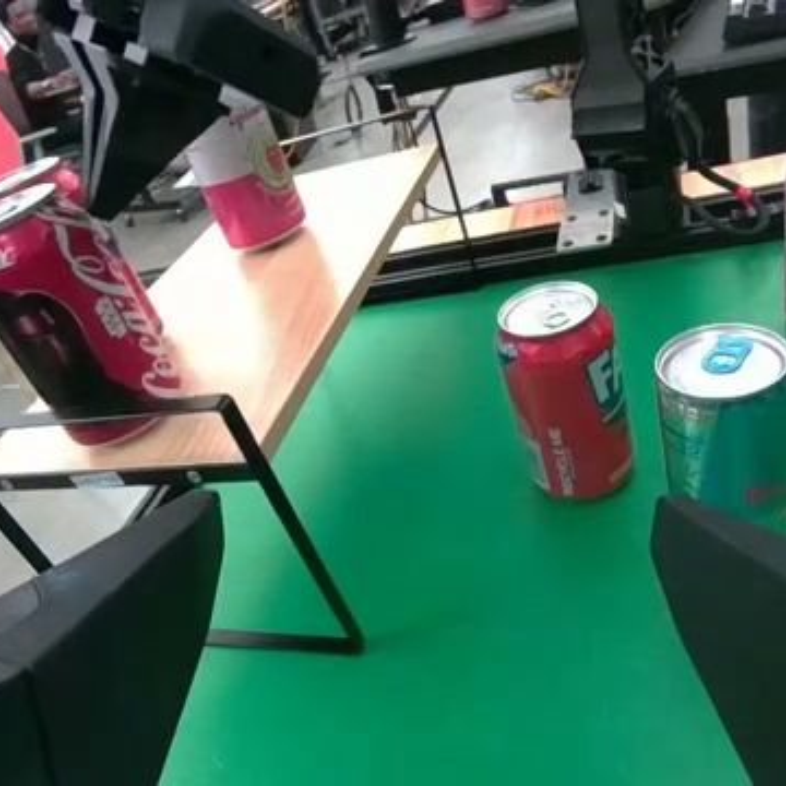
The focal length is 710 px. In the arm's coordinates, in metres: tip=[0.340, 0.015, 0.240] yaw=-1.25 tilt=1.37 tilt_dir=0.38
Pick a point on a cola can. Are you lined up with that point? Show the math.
Cola can: pixel (51, 287)
Where the gripper would land if lowered vertically: below the image
Error right in the image ≈ -0.159 m
Error up in the image ≈ 0.203 m
Image right, in the arm's axes = (cos(yaw), sin(yaw)) = (cos(-1.25), sin(-1.25)) = (0.315, -0.949)
Image up, in the arm's axes = (-sin(yaw), cos(yaw)) = (0.949, 0.315)
Move = error right · image right + error up · image up = -0.159 · (0.315, -0.949) + 0.203 · (0.949, 0.315) = (0.143, 0.215) m
New position = tip + move = (0.340, 0.015) + (0.143, 0.215) = (0.483, 0.230) m
Length of the move = √(0.143² + 0.215²) = 0.258 m
Lined up (within 0.02 m)? 0.258 ≥ 0.02, so no
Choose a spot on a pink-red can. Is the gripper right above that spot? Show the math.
Pink-red can: pixel (241, 164)
Where the gripper would land if lowered vertically: below the image
Error right in the image ≈ -0.113 m
Error up in the image ≈ 0.419 m
Image right, in the arm's axes = (cos(yaw), sin(yaw)) = (cos(-1.25), sin(-1.25)) = (0.315, -0.949)
Image up, in the arm's axes = (-sin(yaw), cos(yaw)) = (0.949, 0.315)
Move = error right · image right + error up · image up = -0.113 · (0.315, -0.949) + 0.419 · (0.949, 0.315) = (0.362, 0.239) m
New position = tip + move = (0.340, 0.015) + (0.362, 0.239) = (0.702, 0.254) m
Length of the move = √(0.362² + 0.239²) = 0.434 m
Lined up (within 0.02 m)? 0.434 ≥ 0.02, so no
